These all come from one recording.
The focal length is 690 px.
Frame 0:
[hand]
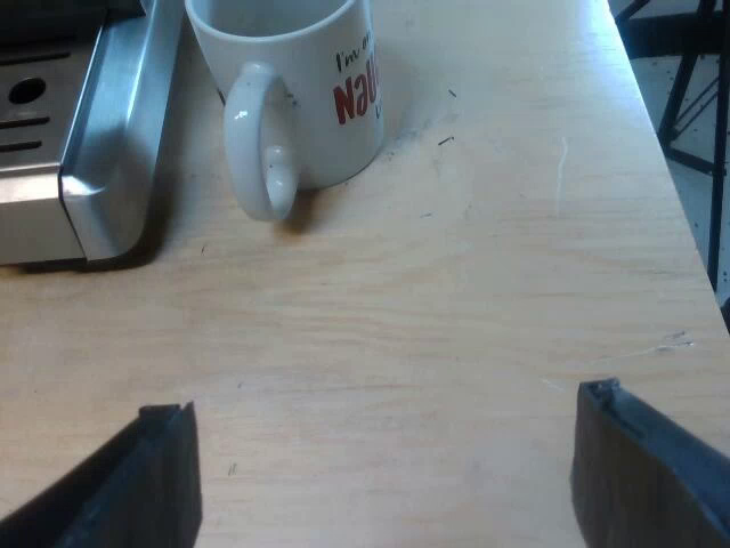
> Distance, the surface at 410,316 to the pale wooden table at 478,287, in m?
0.035 m
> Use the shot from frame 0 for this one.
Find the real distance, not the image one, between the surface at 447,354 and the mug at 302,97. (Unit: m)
0.132 m
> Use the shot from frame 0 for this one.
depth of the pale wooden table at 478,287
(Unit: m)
0.324 m
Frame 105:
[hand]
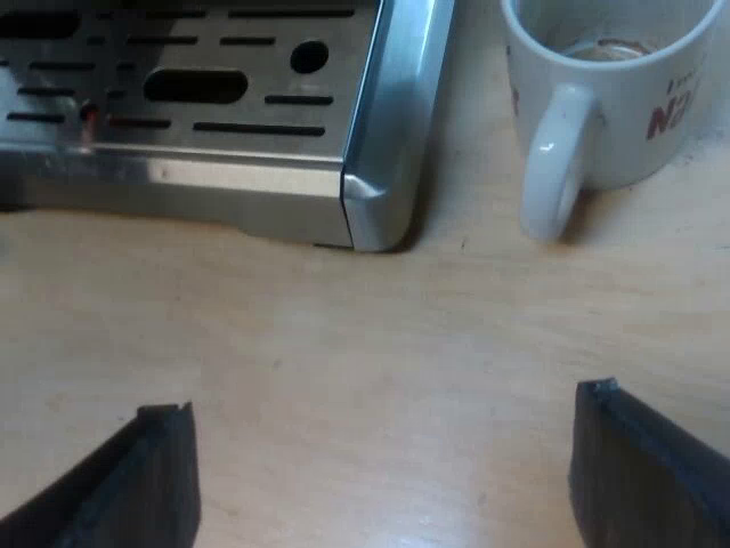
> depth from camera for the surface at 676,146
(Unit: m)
0.324 m
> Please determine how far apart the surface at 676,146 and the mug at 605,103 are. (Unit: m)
0.078 m
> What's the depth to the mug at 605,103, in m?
0.266 m
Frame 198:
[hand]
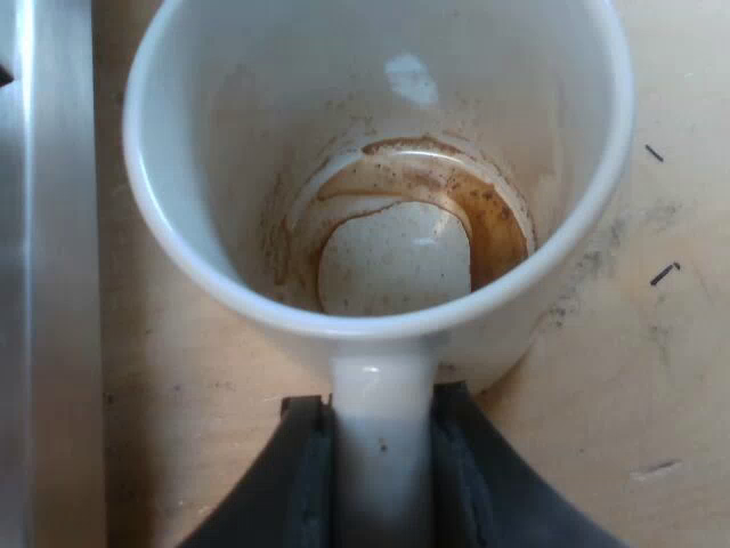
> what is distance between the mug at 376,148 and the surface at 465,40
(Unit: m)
0.043 m
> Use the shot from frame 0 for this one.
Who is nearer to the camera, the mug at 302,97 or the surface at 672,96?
the mug at 302,97
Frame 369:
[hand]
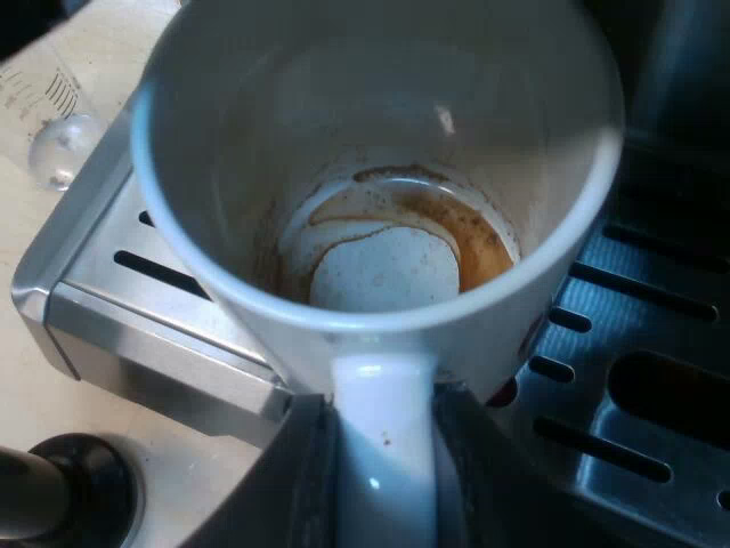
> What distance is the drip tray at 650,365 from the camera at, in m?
0.197 m
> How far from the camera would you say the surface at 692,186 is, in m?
0.214 m
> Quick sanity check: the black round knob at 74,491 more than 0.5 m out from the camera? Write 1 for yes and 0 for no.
0
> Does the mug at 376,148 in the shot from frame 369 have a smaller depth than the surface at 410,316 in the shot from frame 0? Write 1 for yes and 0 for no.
1
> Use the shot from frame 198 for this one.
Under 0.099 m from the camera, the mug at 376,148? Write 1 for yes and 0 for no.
0
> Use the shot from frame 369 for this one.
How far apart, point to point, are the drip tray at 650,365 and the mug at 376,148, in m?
0.097 m
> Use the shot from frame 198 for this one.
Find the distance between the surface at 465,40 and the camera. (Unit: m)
0.148 m
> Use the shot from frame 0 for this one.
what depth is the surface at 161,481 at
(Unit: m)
0.094 m
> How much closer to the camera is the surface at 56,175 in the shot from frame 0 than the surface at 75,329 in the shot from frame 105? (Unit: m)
0.064 m
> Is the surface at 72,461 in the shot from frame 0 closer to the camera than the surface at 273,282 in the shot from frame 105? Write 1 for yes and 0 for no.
1
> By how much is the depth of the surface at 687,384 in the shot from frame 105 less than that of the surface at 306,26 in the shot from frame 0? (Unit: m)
0.074 m
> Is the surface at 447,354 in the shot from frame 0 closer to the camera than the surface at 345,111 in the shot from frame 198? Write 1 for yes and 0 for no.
0
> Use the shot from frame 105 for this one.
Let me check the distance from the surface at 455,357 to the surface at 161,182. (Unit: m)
0.163 m
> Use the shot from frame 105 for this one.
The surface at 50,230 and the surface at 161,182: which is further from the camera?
the surface at 50,230
